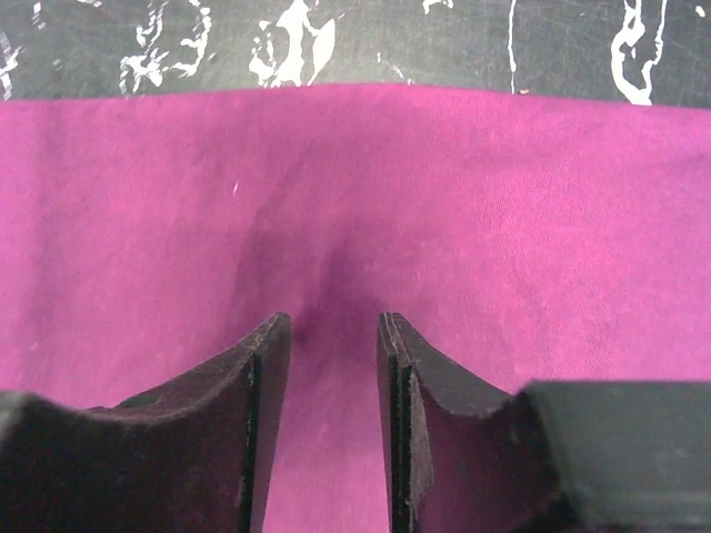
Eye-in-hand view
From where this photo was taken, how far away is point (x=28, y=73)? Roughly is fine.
14 cm
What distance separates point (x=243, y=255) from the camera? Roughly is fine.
16 cm
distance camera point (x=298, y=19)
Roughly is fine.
15 cm
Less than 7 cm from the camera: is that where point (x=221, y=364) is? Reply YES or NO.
NO
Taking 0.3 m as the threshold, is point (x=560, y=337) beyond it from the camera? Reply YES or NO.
NO
